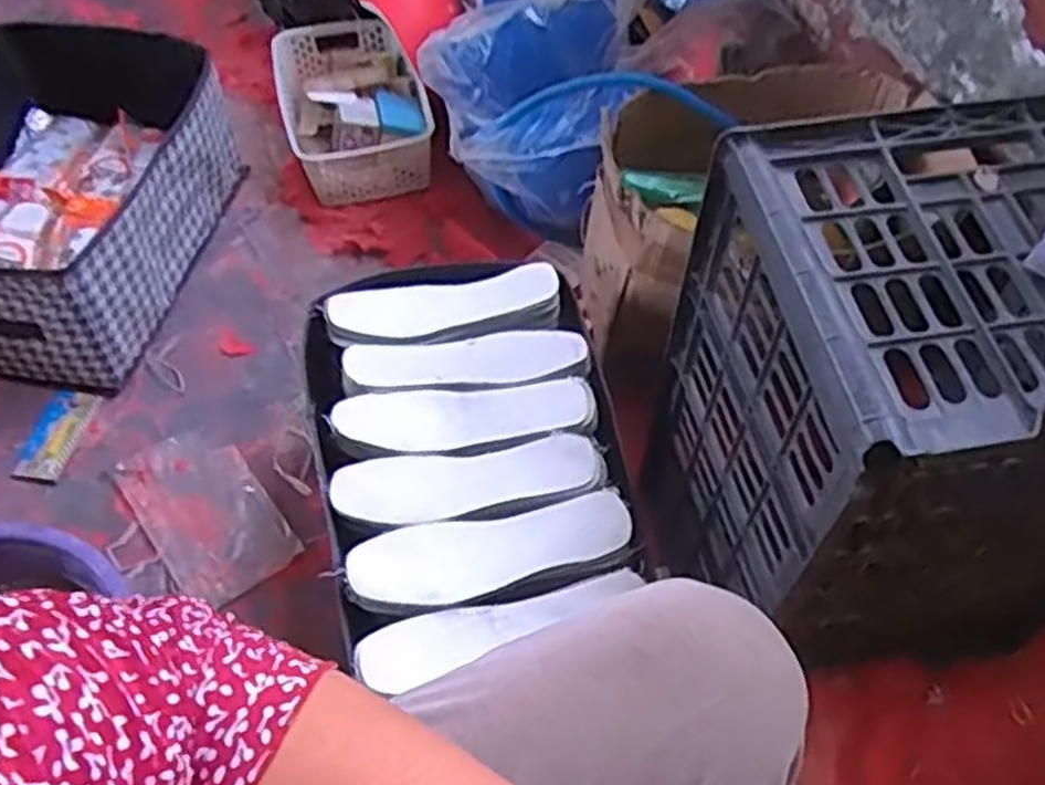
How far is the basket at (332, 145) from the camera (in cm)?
124.9
